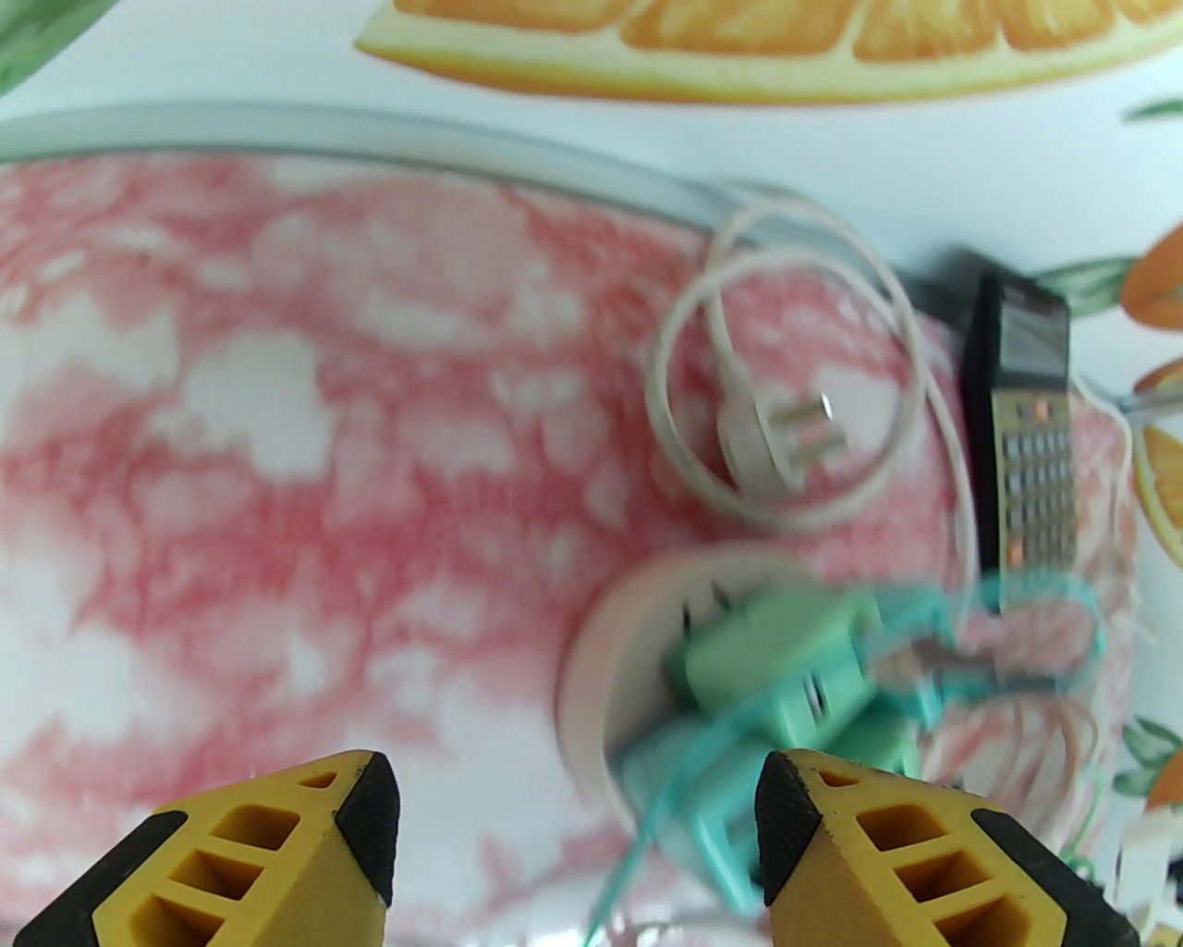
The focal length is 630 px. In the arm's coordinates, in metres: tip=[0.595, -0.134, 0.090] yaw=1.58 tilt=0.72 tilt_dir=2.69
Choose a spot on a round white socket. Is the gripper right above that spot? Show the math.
Round white socket: pixel (591, 683)
Going straight down, the gripper lands at: (433, 683)
Gap right in the picture ≈ 0.041 m
Gap up in the picture ≈ 0.001 m
Picture right, in the arm's axes = (cos(yaw), sin(yaw)) = (cos(1.58), sin(1.58)) = (-0.009, 1.000)
Picture up, in the arm's axes = (-sin(yaw), cos(yaw)) = (-1.000, -0.009)
Move = gap right × picture right + gap up × picture up = 0.041 × (-0.009, 1.000) + 0.001 × (-1.000, -0.009) = (-0.001, 0.041) m
New position = tip + move = (0.595, -0.134) + (-0.001, 0.041) = (0.594, -0.093) m
Distance to move = √((-0.001)² + 0.041²) = 0.041 m
Lined up (within 0.02 m)? 0.041 ≥ 0.02, so no
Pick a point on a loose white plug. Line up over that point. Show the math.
Loose white plug: pixel (777, 445)
Going straight down, the gripper lands at: (433, 683)
Gap right in the picture ≈ 0.103 m
Gap up in the picture ≈ 0.071 m
Picture right, in the arm's axes = (cos(yaw), sin(yaw)) = (cos(1.58), sin(1.58)) = (-0.009, 1.000)
Picture up, in the arm's axes = (-sin(yaw), cos(yaw)) = (-1.000, -0.009)
Move = gap right × picture right + gap up × picture up = 0.103 × (-0.009, 1.000) + 0.071 × (-1.000, -0.009) = (-0.072, 0.102) m
New position = tip + move = (0.595, -0.134) + (-0.072, 0.102) = (0.523, -0.032) m
Distance to move = √((-0.072)² + 0.102²) = 0.125 m
Lined up before moving (within 0.02 m)? 0.125 ≥ 0.02, so no
